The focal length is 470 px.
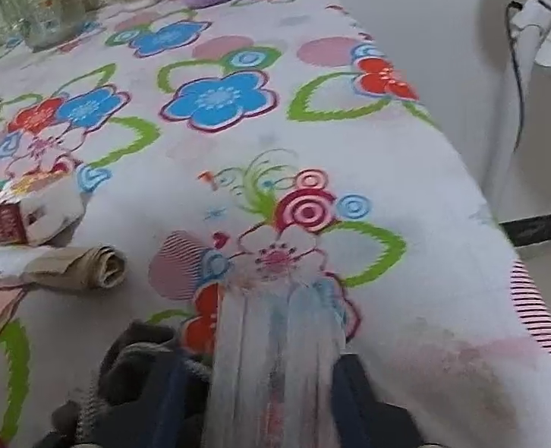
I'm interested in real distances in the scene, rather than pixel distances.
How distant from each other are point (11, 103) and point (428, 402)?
1.439ft

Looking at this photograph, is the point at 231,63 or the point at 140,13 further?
the point at 140,13

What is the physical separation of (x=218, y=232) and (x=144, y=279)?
0.040m

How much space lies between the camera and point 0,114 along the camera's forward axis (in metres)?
0.380

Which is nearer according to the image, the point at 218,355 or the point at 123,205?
the point at 218,355

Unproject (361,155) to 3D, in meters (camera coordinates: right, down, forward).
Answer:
(0.045, -0.036, 0.242)

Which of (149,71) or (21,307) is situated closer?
(21,307)

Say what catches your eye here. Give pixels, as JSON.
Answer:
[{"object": "clear plastic pack", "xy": [273, 428]}]

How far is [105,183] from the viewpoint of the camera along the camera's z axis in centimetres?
25.8

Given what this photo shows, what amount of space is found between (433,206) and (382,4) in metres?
0.578

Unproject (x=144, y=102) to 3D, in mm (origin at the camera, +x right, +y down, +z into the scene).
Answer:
(-96, -91, 330)

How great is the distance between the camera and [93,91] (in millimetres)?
368

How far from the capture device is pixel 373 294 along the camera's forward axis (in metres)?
0.177

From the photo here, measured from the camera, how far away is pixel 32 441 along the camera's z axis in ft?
0.474

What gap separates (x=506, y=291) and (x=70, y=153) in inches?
10.85

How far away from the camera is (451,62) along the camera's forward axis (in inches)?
29.17

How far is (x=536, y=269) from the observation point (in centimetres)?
104.5

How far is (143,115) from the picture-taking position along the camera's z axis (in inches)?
12.32
